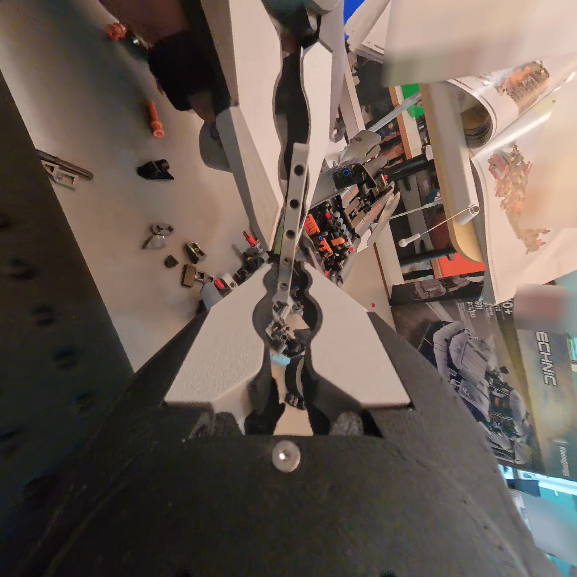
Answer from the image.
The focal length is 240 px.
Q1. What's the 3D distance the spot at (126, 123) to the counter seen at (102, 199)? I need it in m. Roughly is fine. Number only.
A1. 0.06

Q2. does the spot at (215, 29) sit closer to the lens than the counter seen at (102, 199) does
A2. yes

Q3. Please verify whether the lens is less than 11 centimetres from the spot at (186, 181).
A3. no

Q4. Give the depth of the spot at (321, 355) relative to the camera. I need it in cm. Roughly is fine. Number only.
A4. 8

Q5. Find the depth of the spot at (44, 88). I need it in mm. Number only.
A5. 136

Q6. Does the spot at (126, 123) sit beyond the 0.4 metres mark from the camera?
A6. no

